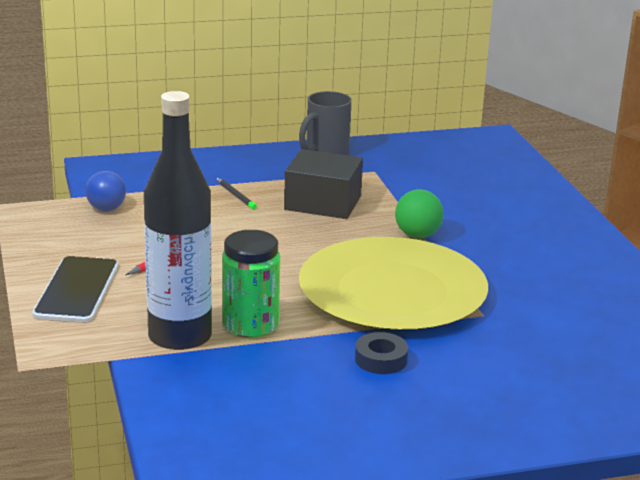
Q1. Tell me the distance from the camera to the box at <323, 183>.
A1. 1.84 meters

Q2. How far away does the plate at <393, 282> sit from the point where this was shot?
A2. 1.69 meters

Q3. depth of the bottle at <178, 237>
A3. 1.47 meters

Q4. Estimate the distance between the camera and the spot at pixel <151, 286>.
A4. 1.51 meters

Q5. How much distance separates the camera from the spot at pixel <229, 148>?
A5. 2.07 meters

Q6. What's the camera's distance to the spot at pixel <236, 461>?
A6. 1.35 meters

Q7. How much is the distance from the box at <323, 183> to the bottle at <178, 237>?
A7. 0.41 meters

